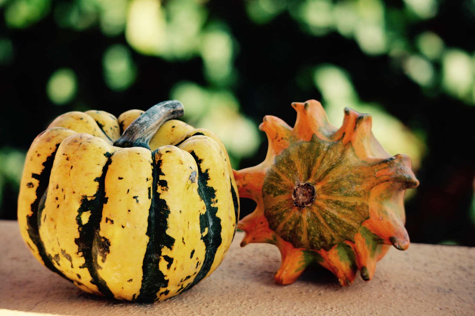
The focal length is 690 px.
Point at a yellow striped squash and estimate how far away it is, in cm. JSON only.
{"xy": [127, 201], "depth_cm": 35.0}
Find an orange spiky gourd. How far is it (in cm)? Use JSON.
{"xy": [327, 195], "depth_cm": 39.7}
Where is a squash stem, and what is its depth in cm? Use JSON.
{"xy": [149, 124], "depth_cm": 39.6}
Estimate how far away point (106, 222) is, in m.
0.349
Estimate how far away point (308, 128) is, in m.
0.419
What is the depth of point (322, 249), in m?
0.400
